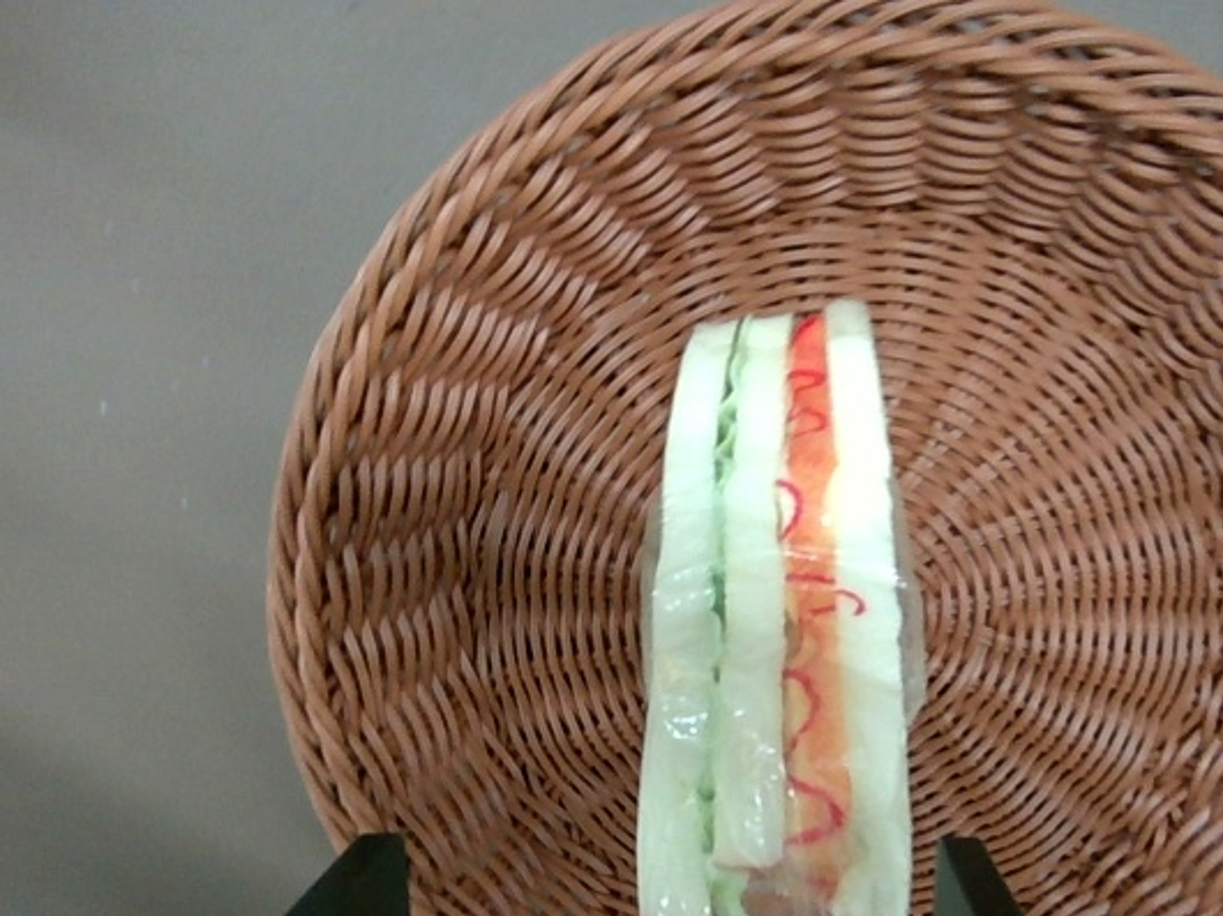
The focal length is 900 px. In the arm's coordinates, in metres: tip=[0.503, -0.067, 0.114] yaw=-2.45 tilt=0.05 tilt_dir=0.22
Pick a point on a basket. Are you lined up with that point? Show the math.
Basket: pixel (1182, 448)
Where the gripper would land: (678, 852)
Error right in the picture ≈ 0.130 m
Error up in the picture ≈ 0.070 m
Picture right, in the arm's axes = (cos(yaw), sin(yaw)) = (cos(-2.45), sin(-2.45)) = (-0.770, -0.638)
Picture up, in the arm's axes = (-sin(yaw), cos(yaw)) = (0.638, -0.770)
Move = error right * picture right + error up * picture up = 0.130 * (-0.770, -0.638) + 0.070 * (0.638, -0.770) = (-0.055, -0.137) m
Target = tip + move = (0.503, -0.067) + (-0.055, -0.137) = (0.448, -0.204) m
Length of the move = sqrt((-0.055)^2 + (-0.137)^2) = 0.148 m
Lined up (within 0.02 m)? 0.148 >= 0.02, so no
